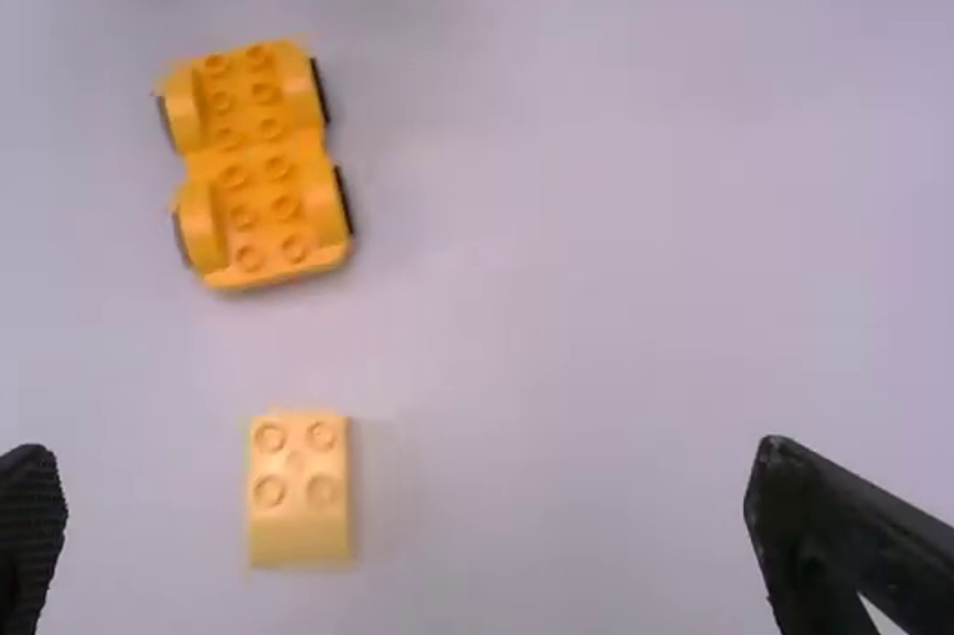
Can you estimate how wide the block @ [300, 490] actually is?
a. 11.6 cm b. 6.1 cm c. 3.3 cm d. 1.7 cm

c

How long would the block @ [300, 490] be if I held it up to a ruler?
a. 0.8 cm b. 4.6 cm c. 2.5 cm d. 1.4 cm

b

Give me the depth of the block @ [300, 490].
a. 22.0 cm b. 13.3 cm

a

